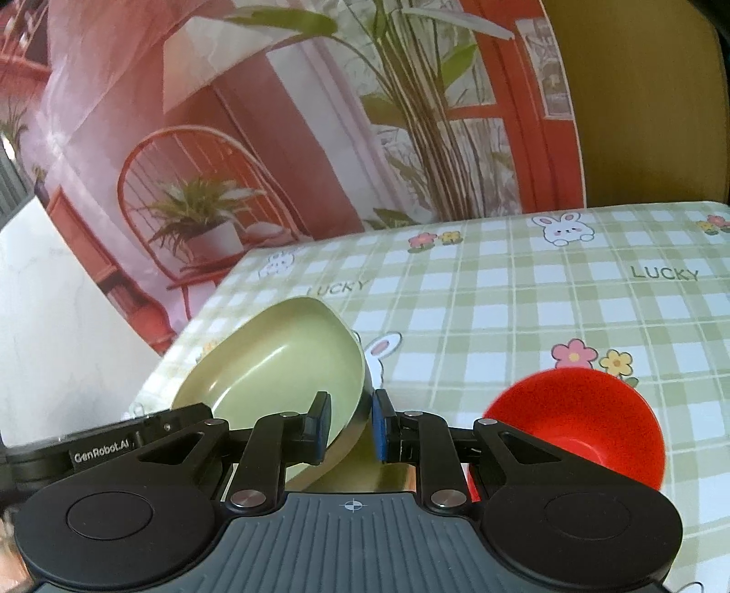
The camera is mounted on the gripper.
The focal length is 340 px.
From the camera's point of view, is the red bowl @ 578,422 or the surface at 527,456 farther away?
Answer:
the red bowl @ 578,422
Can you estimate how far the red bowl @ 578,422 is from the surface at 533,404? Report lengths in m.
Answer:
about 0.038 meters
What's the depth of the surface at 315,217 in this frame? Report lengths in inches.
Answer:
about 24.8 inches
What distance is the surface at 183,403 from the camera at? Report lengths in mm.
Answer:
about 207 millimeters
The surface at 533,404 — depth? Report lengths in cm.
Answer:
about 18.9 centimeters
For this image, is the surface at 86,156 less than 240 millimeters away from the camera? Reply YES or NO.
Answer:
NO
